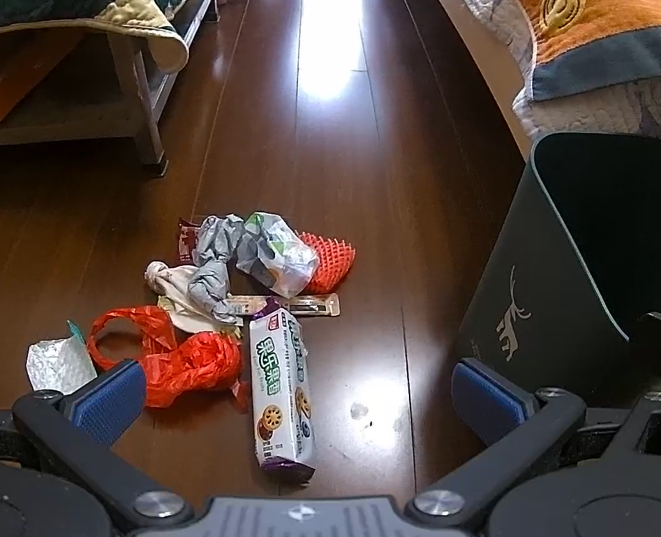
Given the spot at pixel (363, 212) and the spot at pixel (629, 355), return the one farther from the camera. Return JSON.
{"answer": "spot at pixel (363, 212)"}
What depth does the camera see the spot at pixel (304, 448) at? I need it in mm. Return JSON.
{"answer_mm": 427}
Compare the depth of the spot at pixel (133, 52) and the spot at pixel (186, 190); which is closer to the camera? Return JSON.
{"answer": "spot at pixel (133, 52)"}
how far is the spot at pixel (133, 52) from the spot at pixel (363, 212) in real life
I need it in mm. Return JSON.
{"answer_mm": 381}
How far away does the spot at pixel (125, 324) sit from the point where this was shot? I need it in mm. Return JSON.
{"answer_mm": 544}
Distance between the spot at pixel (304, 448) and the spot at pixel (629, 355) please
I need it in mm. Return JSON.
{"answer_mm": 300}
